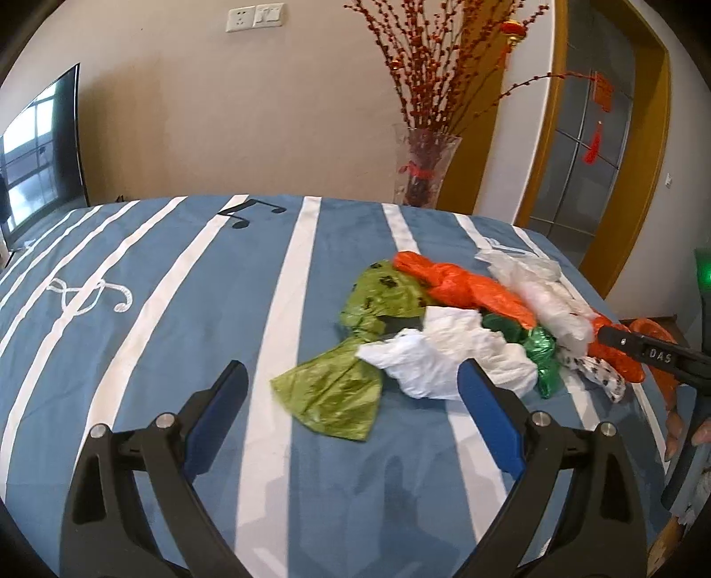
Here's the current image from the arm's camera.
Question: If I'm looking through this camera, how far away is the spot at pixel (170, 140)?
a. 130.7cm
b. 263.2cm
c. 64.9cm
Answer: c

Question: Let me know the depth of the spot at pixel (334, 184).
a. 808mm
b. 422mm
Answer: a

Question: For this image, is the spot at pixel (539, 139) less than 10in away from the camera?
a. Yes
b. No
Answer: b

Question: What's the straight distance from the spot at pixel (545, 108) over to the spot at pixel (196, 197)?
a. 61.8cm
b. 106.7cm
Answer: b

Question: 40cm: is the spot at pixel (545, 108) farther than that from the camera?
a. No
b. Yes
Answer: b

